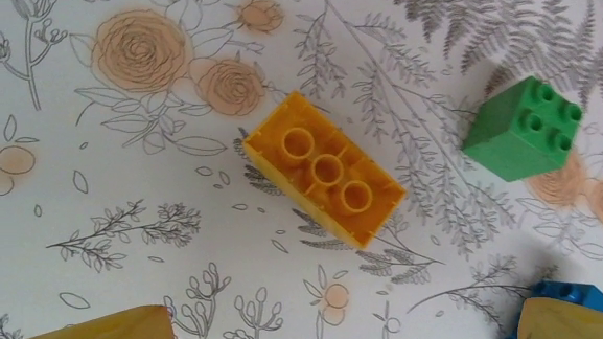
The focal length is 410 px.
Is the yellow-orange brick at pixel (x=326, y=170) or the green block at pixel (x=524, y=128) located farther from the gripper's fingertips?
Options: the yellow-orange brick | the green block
the green block
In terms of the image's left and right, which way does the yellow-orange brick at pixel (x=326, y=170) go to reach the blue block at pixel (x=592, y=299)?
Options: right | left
right
